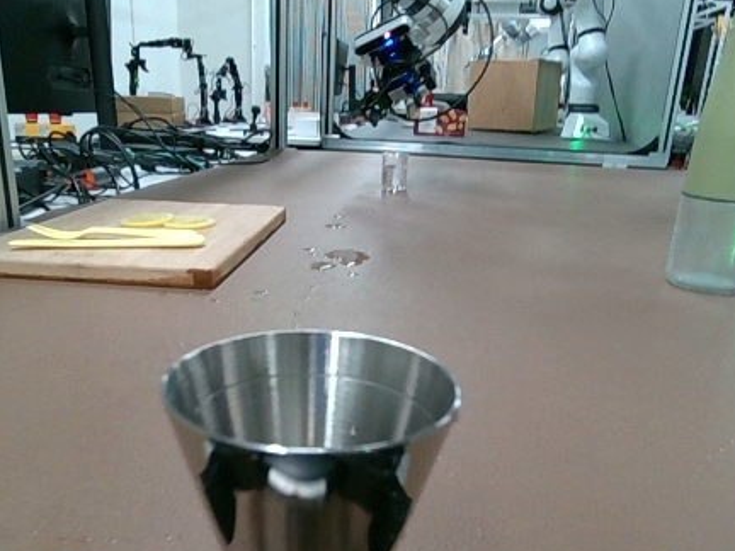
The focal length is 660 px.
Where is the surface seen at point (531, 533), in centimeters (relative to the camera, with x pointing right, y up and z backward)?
(6.4, -10.1, -25.4)

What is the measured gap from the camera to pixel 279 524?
0.09m

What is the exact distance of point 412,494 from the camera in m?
0.10

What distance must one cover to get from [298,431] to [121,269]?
468 mm

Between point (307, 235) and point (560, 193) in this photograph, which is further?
point (560, 193)

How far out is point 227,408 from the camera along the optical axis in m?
0.12

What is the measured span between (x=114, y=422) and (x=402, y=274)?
1.144 ft

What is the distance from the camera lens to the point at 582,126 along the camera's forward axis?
2916 mm

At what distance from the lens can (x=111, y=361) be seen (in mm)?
393

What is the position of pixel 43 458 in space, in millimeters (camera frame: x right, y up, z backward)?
(-147, -83, -285)

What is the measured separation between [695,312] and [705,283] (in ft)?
0.24

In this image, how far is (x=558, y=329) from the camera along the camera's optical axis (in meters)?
0.49

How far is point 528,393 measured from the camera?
0.38 metres

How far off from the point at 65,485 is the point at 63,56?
1270mm

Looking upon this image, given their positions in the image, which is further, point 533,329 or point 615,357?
point 533,329

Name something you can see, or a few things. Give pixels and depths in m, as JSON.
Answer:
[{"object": "jigger", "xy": [310, 480], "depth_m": 0.087}]

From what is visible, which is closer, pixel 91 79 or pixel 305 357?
pixel 305 357

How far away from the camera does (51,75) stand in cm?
128.1
